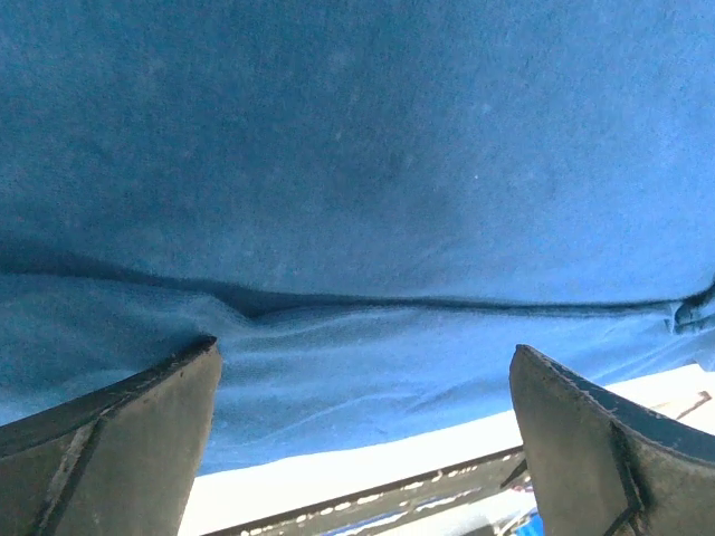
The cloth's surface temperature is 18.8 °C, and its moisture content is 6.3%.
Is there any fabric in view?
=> Yes
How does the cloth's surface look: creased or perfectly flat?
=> Creased, with a long fold
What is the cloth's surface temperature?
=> The cloth's surface temperature is 18.8 °C.
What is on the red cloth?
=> The cloth is blue, not red.
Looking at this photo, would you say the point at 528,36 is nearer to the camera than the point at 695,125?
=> yes
